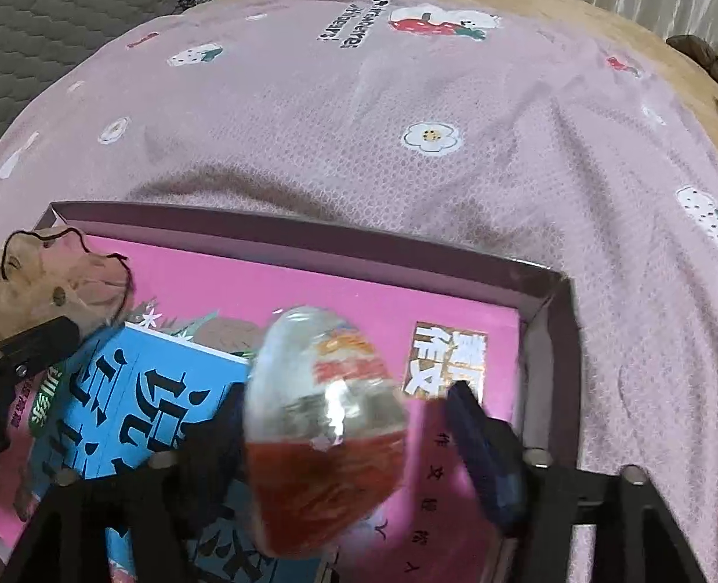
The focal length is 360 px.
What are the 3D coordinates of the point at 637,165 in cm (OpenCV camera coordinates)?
(20.7, -9.4, 19.2)

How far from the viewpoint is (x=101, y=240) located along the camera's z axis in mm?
180

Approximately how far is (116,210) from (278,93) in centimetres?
15.0

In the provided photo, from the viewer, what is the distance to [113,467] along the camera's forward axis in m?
0.118

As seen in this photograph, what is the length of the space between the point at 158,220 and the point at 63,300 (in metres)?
0.066

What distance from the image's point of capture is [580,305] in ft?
0.471

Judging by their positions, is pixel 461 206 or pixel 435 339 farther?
pixel 461 206

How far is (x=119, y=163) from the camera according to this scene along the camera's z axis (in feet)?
0.701

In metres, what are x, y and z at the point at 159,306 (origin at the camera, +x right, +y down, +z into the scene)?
(-0.099, 0.007, 0.157)

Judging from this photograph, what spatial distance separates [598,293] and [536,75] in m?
0.233

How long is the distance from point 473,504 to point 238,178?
195 mm

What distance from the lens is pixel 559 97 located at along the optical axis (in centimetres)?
23.0

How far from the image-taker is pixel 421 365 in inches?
5.44

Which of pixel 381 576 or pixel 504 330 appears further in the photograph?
pixel 504 330

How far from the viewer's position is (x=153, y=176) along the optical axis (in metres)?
0.198

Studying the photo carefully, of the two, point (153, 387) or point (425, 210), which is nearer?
point (153, 387)

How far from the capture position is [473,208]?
0.169 metres

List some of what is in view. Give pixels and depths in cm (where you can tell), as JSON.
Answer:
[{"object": "egg-shaped sweet", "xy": [327, 429], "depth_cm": 8.2}, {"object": "grey quilted sofa", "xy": [36, 6]}, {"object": "pink book", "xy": [471, 527], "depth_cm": 10.5}]
